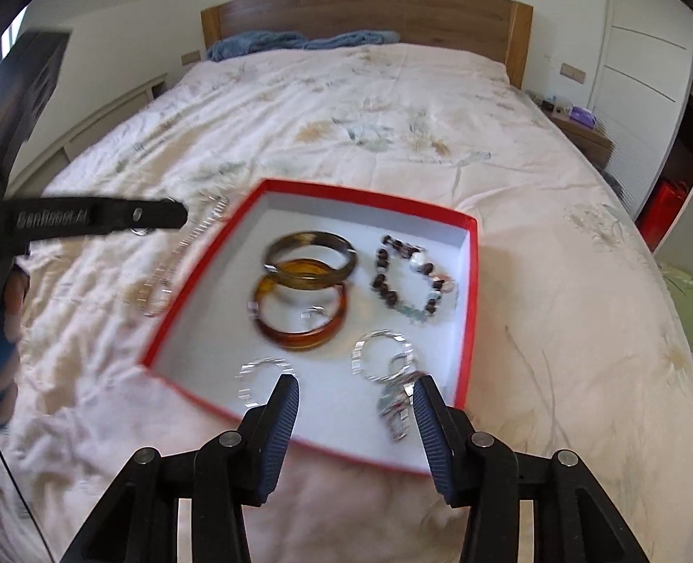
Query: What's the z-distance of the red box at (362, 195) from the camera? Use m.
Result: The red box at (362, 195) sits about 0.260 meters away.
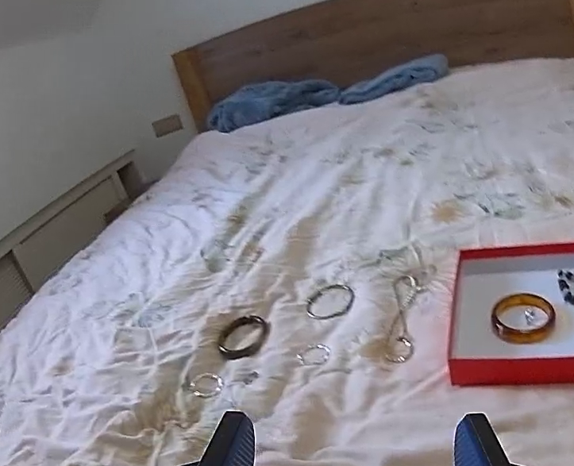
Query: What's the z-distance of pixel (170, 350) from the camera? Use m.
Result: Pixel (170, 350) sits about 0.678 meters away.
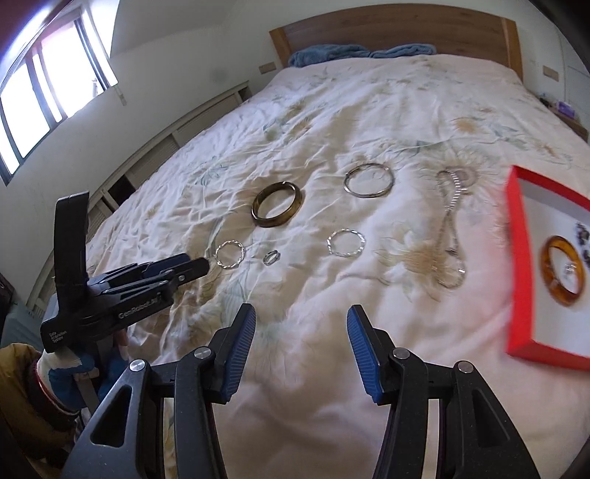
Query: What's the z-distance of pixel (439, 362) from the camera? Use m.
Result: Pixel (439, 362) sits about 0.132 meters away.
